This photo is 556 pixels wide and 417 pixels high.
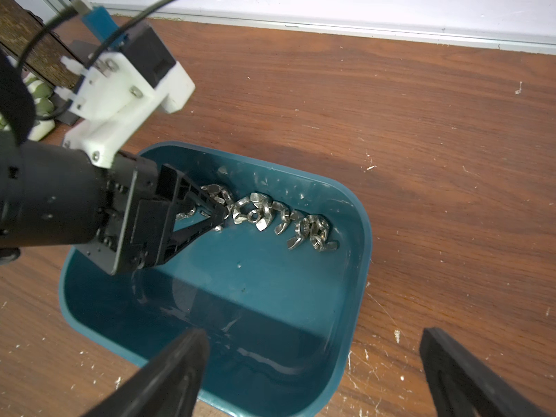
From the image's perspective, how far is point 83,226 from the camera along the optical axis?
5.99 inches

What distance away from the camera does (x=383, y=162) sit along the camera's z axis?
10.35 inches

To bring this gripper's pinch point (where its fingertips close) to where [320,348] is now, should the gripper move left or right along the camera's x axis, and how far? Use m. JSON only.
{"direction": "right", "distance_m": 0.027}

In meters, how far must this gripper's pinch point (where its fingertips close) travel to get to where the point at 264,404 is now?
0.097

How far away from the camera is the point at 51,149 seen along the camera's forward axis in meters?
0.141

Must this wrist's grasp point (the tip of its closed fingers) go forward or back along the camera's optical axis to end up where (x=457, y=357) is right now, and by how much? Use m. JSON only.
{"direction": "back", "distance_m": 0.027}

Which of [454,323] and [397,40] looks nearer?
[454,323]

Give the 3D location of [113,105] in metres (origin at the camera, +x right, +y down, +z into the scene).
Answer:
(-0.105, -0.062, 0.164)

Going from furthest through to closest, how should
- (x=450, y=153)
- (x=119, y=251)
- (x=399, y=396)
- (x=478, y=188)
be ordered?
(x=450, y=153), (x=478, y=188), (x=399, y=396), (x=119, y=251)

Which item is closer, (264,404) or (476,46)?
(264,404)

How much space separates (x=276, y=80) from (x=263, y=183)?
201mm

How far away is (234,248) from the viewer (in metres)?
0.261

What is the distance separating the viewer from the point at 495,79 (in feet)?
0.886

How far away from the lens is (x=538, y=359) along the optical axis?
16.5 centimetres

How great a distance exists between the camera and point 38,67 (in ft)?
1.300

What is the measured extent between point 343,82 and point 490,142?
196 mm

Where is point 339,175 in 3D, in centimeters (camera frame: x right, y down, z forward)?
(7.4, -3.6, 26.9)

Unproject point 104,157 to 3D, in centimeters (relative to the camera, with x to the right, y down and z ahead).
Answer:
(-10.3, -2.8, 15.3)

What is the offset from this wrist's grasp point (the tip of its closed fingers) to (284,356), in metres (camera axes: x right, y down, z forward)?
(-0.004, 0.072, 0.114)

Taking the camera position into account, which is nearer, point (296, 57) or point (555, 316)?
point (555, 316)

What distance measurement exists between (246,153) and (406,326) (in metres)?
0.254

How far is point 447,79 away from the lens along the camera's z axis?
286 millimetres

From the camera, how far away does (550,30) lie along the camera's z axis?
266 mm

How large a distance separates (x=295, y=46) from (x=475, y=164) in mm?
308

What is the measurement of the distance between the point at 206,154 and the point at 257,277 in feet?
0.408

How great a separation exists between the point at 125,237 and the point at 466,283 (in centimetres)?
27.3

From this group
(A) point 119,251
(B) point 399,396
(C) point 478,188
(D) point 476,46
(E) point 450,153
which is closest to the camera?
(A) point 119,251
